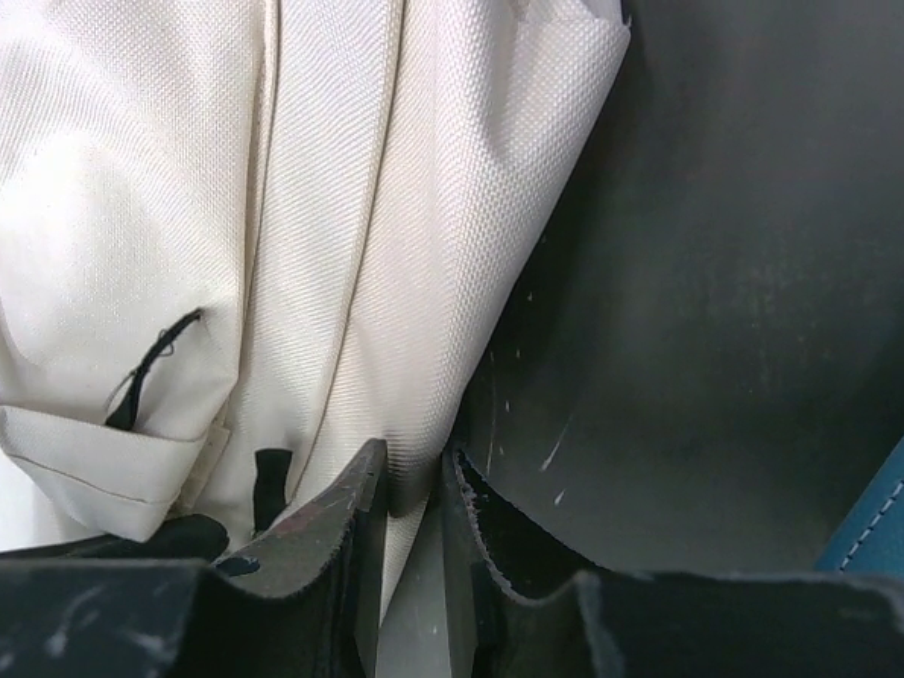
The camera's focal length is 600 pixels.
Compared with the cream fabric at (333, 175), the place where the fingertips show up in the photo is lower.
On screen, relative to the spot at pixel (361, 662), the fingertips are higher.
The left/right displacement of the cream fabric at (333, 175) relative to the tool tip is 2 cm to the left.
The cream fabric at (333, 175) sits 14 cm from the camera.
